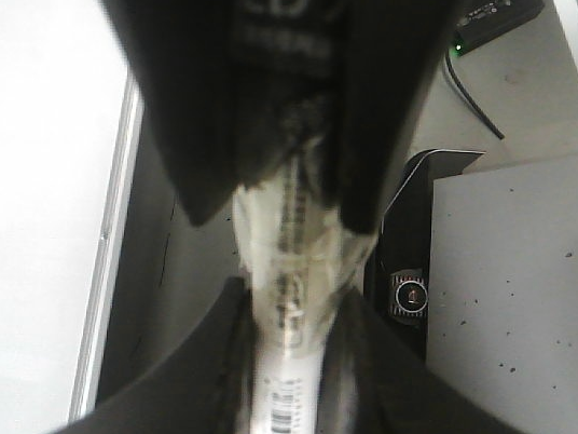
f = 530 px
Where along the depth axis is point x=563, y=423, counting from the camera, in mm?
Its depth is about 466 mm.

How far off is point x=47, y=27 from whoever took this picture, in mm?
Roughly 340 mm.

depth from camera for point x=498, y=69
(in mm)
The camera is 1057 mm from point x=498, y=69.

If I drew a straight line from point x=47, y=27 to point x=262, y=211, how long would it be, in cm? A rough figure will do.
I'd say 33 cm.

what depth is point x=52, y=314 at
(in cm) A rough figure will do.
35 cm.

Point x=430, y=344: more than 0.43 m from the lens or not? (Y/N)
Y

